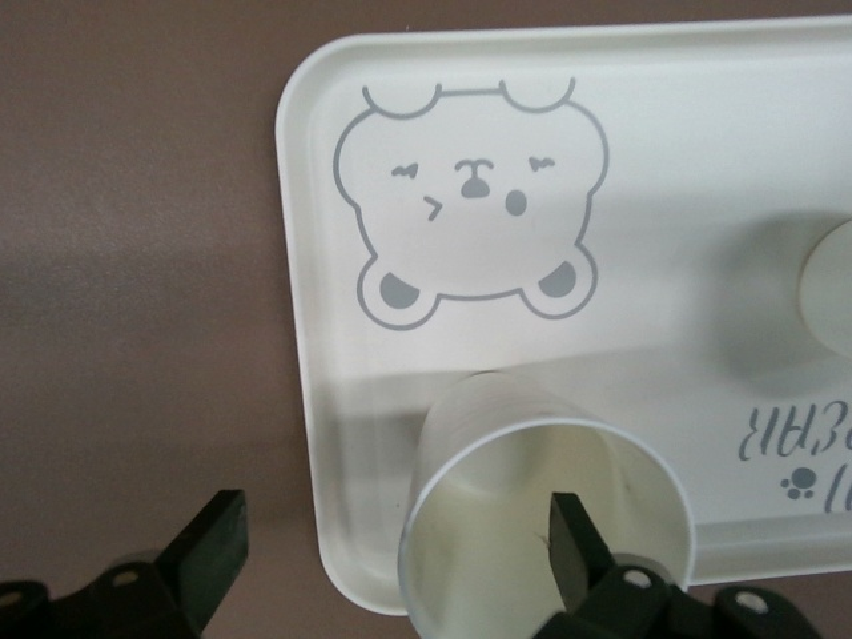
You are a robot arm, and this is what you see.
After a horizontal flip of this frame, like a selfie preview, where would the tray at column 587, row 212 appear: left or right?
(A) right
(B) left
(B) left
Dragging the tray at column 587, row 212 to the left in the image: toward the centre or away from the centre?
(A) toward the centre
(B) away from the centre
(A) toward the centre
